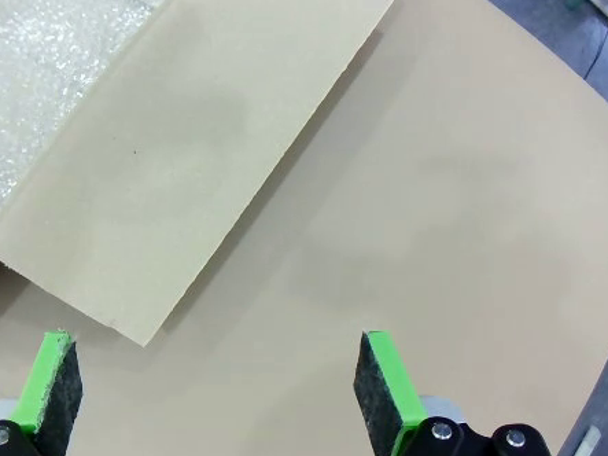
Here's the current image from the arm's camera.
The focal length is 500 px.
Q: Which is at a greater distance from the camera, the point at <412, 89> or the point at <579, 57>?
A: The point at <579, 57>
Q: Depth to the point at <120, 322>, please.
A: 0.308 m
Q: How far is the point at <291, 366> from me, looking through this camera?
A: 0.361 m
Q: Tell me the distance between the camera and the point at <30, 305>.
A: 0.336 m
